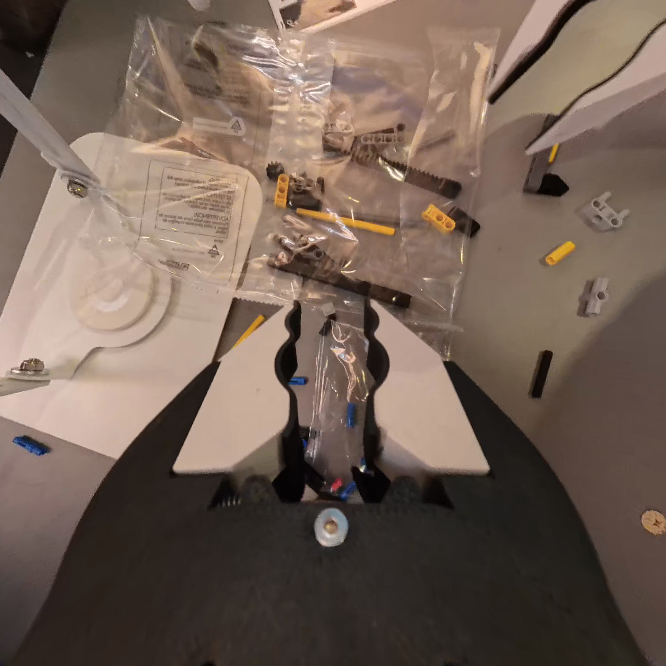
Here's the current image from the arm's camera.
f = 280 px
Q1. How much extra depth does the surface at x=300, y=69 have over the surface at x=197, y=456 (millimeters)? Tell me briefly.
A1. 148 mm farther.

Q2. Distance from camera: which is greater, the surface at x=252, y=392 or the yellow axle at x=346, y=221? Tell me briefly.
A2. Looks like the yellow axle at x=346, y=221.

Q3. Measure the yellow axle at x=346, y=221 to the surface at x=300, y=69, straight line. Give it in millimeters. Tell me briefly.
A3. Roughly 127 mm.

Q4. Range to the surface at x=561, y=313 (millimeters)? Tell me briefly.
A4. The surface at x=561, y=313 sits about 185 mm away.

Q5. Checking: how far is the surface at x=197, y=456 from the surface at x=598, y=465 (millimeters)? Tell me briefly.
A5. I get 234 mm.

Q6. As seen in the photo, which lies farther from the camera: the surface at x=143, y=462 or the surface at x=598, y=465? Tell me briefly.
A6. I'd go with the surface at x=598, y=465.

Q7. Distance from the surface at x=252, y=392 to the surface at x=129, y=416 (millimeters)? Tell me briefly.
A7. It's about 173 mm.

